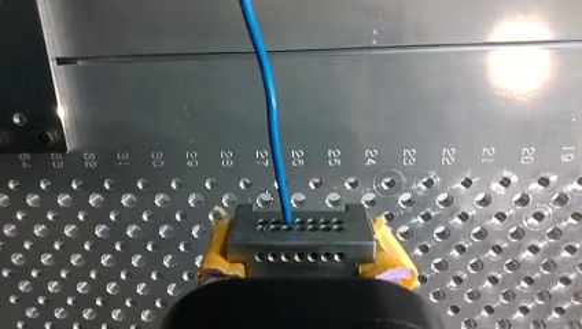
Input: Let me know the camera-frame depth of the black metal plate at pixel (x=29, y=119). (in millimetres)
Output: 229 mm.
